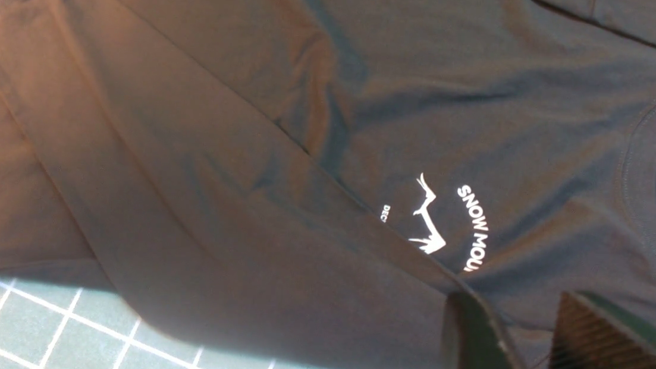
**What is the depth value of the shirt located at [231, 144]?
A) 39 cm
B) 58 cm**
A

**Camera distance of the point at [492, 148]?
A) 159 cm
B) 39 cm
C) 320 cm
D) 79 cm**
B

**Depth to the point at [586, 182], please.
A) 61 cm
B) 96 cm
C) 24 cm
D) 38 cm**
D

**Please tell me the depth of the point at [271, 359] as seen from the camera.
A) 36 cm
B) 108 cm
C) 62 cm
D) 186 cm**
A

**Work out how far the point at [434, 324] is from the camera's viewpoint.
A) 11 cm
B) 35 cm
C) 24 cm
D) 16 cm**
B

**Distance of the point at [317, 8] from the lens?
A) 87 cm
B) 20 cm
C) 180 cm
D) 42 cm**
D

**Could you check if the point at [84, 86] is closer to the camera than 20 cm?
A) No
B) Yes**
A

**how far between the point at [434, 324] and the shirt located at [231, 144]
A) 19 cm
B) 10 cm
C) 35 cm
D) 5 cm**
A

